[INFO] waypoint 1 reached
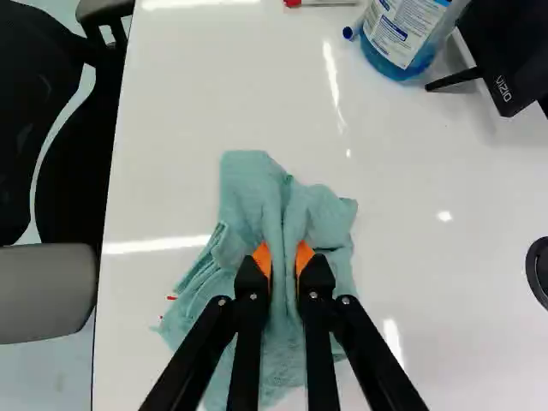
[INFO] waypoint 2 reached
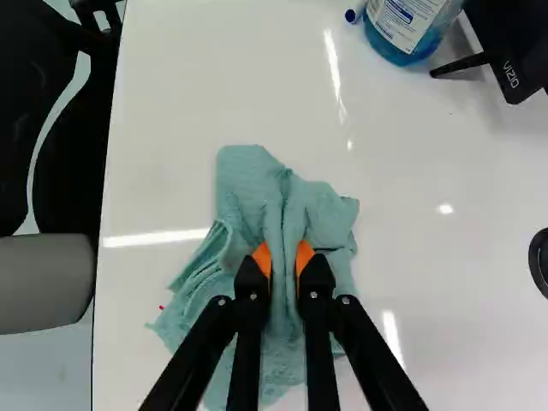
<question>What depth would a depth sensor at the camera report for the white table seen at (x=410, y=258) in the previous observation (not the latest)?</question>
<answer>about 0.219m</answer>
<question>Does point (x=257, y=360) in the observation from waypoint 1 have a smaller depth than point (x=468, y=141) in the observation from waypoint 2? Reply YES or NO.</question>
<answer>YES</answer>
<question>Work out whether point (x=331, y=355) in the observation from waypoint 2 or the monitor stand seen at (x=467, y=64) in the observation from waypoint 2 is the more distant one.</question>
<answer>the monitor stand seen at (x=467, y=64) in the observation from waypoint 2</answer>
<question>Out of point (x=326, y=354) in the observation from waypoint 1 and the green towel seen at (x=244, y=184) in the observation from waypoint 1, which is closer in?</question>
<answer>point (x=326, y=354) in the observation from waypoint 1</answer>
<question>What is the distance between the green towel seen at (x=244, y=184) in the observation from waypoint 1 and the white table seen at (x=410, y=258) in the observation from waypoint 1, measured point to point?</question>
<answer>about 0.191m</answer>
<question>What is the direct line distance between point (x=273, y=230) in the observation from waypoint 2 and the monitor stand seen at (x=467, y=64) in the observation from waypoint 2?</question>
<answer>about 0.333m</answer>
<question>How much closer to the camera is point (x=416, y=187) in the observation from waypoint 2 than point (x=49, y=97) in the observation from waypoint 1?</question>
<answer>0.199m</answer>
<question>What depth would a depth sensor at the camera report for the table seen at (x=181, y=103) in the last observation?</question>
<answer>about 0.257m</answer>
